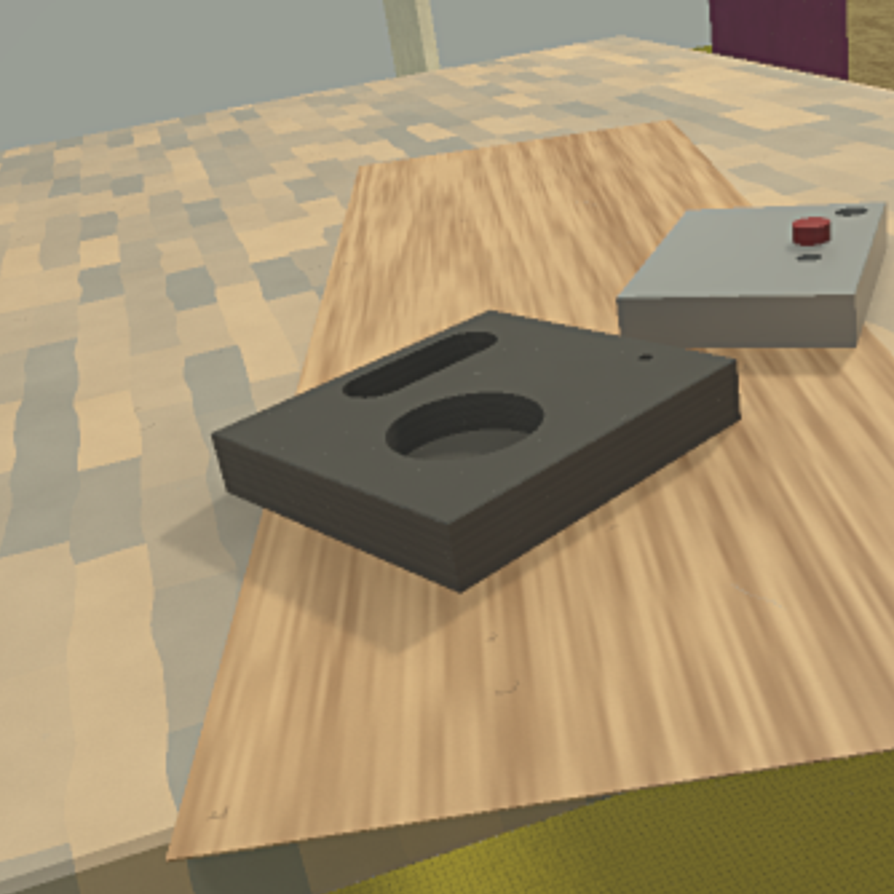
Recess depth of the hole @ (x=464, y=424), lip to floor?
1.2 cm
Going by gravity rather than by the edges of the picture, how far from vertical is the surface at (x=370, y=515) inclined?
0°
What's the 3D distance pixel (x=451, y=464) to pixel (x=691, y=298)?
14.0 cm
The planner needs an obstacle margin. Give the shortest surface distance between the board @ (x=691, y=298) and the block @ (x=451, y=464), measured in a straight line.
3.0 cm
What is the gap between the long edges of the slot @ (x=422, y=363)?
2.2 cm
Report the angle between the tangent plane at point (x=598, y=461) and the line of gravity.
0°
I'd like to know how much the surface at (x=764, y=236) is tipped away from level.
0°
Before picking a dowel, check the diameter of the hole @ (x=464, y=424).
4.6 cm
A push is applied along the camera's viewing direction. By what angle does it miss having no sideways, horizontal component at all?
66°
